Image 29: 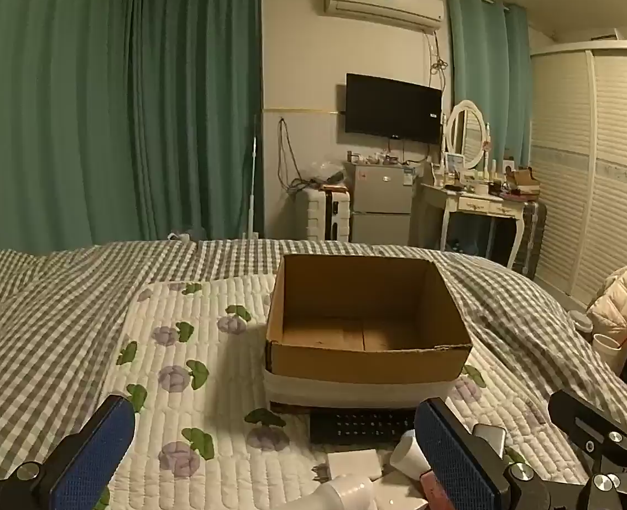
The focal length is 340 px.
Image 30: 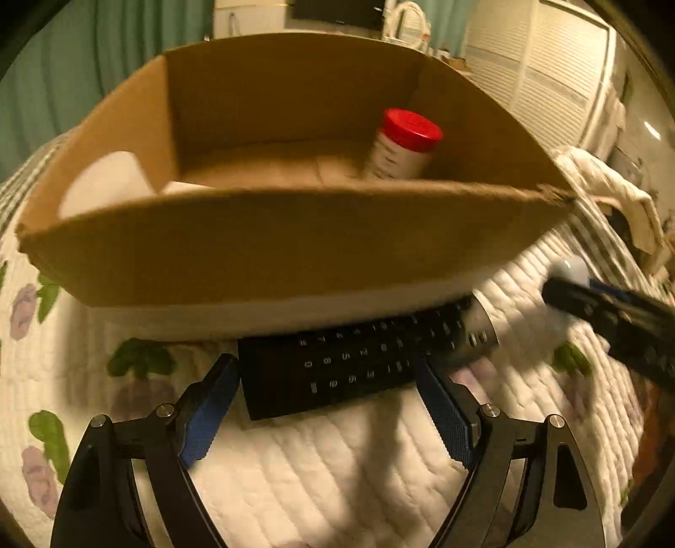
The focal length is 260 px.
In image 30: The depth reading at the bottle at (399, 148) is 0.13 m.
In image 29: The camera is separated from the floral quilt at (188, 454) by 0.27 m.
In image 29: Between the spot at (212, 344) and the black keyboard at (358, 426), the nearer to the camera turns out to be the black keyboard at (358, 426).
